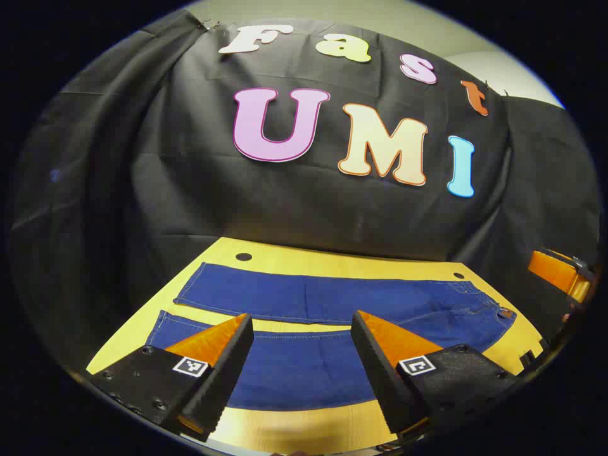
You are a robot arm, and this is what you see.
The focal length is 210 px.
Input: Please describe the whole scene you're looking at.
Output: I see a pair of dark blue trousers, apparently jeans, lying folded lengthwise on a yellow tabletop, with my two black and orange gripper fingers reaching in from the bottom. Behind the table hangs a black cloth with colourful letters on it spelling "Fast UMI". Another orange and black object is partly visible at the right edge.
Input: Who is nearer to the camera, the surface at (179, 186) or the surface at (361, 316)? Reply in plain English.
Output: The surface at (361, 316).
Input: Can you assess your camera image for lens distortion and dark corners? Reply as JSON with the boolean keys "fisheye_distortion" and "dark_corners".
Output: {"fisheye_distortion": true, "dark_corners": true}
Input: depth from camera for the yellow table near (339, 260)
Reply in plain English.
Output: It's 69.4 centimetres away.
